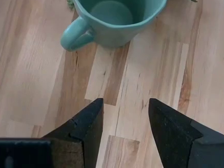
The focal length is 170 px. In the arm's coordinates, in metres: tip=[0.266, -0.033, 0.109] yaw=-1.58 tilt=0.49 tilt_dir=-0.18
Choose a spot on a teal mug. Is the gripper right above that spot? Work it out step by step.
Teal mug: pixel (112, 9)
Spot straight below the gripper: (113, 103)
Offset right in the image ≈ -0.001 m
Offset up in the image ≈ 0.133 m
Image right, in the arm's axes = (cos(yaw), sin(yaw)) = (cos(-1.58), sin(-1.58)) = (-0.009, -1.000)
Image up, in the arm's axes = (-sin(yaw), cos(yaw)) = (1.000, -0.009)
Move = offset right × image right + offset up × image up = -0.001 × (-0.009, -1.000) + 0.133 × (1.000, -0.009) = (0.133, 0.000) m
New position = tip + move = (0.266, -0.033) + (0.133, 0.000) = (0.399, -0.033) m
Distance to move = √(0.133² + 0.000²) = 0.133 m
Lined up (within 0.02 m)? 0.133 ≥ 0.02, so no
